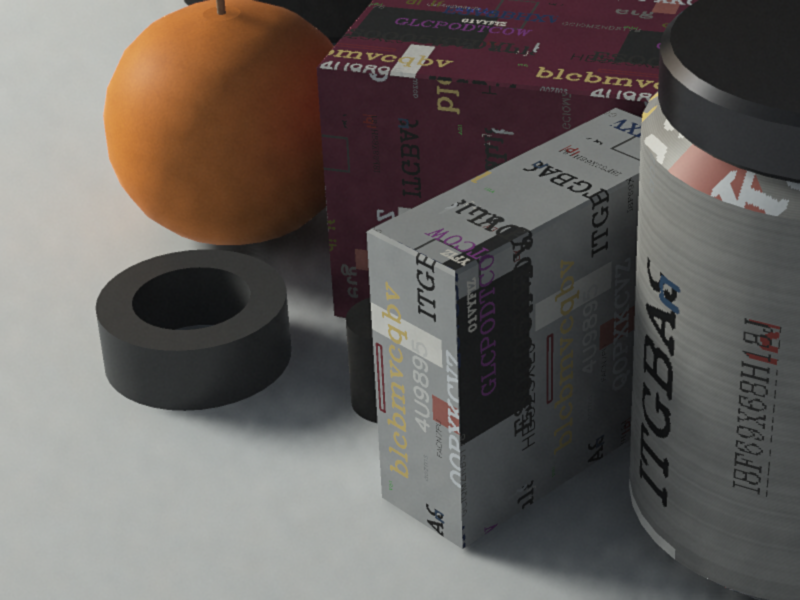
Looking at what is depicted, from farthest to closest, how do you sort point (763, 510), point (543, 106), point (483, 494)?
point (543, 106) > point (483, 494) > point (763, 510)

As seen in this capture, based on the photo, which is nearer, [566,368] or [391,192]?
[566,368]

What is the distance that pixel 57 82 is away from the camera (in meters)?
0.66

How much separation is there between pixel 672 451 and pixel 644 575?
0.116 feet

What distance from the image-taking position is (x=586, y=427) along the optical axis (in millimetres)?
445

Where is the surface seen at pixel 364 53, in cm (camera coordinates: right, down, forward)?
(-0.9, -6.5, 48.0)

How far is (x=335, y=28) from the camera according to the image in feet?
2.20

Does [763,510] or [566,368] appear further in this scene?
[566,368]

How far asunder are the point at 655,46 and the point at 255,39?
11.5 cm

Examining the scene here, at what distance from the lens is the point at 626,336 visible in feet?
1.45

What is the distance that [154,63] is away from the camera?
0.52 metres

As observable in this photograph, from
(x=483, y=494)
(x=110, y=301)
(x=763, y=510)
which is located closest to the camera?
(x=763, y=510)

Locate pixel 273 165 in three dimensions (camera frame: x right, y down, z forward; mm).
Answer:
(-36, -38, 515)

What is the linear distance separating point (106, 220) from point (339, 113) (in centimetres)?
12.0

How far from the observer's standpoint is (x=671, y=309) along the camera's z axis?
0.38 metres

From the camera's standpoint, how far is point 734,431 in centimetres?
38.3

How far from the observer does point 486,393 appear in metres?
0.41

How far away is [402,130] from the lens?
0.48 m

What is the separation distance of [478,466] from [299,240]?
15.4 centimetres

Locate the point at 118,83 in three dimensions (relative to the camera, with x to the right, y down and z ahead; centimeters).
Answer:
(-8.1, -6.2, 52.7)

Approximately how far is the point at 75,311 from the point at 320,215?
0.281ft

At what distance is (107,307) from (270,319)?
0.04 meters
